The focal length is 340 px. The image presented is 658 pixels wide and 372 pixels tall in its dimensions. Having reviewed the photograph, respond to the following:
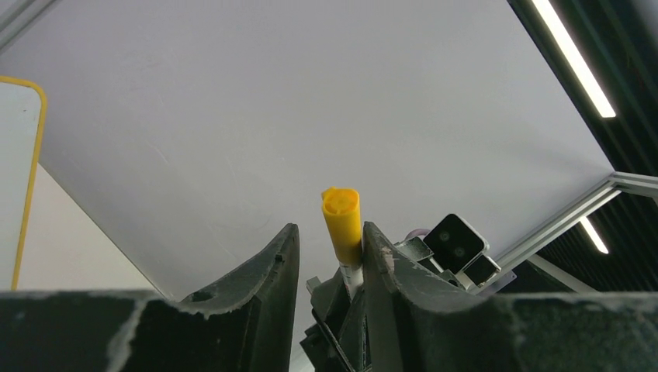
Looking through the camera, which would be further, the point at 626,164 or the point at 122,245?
the point at 626,164

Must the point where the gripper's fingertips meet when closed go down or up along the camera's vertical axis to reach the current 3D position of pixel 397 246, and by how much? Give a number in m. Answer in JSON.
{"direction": "down", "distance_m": 0.027}

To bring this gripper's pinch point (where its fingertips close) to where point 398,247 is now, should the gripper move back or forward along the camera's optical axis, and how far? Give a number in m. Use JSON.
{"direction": "forward", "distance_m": 0.107}

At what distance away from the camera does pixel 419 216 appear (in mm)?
743

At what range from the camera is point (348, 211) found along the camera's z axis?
0.340 ft

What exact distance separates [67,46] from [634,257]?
4007 millimetres

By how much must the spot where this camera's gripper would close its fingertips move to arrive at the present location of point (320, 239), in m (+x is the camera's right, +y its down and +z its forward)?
(-0.030, 0.099, 0.599)

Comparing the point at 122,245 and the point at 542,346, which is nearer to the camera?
the point at 542,346

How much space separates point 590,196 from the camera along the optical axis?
2.416ft

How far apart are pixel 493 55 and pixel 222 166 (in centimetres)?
61.0

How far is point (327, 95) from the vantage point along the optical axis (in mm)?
692

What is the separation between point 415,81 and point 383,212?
28.5 centimetres

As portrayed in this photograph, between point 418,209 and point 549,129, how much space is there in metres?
0.326

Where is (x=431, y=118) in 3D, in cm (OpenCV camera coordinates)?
(20.5, -14.5, 70.3)

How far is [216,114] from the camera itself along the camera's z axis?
2.286 ft

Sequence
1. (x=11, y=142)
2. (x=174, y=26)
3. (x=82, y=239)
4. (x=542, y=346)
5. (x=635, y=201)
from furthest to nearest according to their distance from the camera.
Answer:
1. (x=635, y=201)
2. (x=174, y=26)
3. (x=82, y=239)
4. (x=11, y=142)
5. (x=542, y=346)

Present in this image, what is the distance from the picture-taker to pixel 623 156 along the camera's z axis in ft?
7.181

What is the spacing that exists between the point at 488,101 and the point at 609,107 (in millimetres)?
1985

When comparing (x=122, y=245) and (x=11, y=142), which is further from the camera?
(x=122, y=245)

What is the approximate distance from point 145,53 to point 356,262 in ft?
2.398

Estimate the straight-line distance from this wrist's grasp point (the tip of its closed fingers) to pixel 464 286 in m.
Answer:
0.185

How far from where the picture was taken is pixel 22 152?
36.1cm

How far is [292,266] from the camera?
0.114 meters

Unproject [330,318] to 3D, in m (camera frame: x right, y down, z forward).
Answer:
(-0.003, 0.083, 0.211)

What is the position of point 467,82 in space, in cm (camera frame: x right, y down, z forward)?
(27.6, -21.7, 69.1)

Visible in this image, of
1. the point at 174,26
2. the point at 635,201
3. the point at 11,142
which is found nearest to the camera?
the point at 11,142

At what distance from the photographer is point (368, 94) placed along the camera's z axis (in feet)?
2.274
